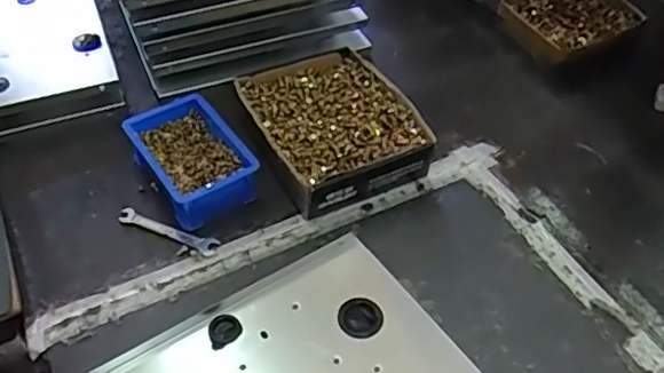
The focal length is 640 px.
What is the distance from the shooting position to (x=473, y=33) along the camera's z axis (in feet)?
3.19

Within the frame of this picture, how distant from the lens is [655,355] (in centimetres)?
61.3

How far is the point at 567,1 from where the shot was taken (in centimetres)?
100.8

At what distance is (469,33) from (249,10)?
0.34m

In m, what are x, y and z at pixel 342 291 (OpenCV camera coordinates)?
(0.011, 0.102, 0.623)

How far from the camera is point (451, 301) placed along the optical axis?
0.65 m

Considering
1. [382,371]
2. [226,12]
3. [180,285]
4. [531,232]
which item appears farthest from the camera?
[226,12]

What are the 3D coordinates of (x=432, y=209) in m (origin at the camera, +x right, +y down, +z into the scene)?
(0.114, 0.027, 0.730)

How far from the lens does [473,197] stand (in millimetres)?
746

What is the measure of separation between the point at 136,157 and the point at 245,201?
15.7 centimetres

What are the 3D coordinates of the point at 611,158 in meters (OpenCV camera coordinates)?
(0.352, -0.035, 0.809)

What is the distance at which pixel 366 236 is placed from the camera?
69.0 centimetres

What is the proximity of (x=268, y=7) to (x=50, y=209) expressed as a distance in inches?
14.80

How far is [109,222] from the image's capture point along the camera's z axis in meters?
0.70

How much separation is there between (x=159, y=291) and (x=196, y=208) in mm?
92

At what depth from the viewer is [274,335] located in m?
0.59

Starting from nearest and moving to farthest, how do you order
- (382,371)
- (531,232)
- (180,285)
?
(382,371)
(180,285)
(531,232)

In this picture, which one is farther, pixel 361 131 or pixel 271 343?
pixel 361 131

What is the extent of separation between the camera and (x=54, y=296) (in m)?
0.63

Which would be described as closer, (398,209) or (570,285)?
(570,285)

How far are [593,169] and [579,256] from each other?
0.15m

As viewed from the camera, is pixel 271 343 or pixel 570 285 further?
pixel 570 285

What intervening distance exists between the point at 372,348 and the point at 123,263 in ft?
0.88
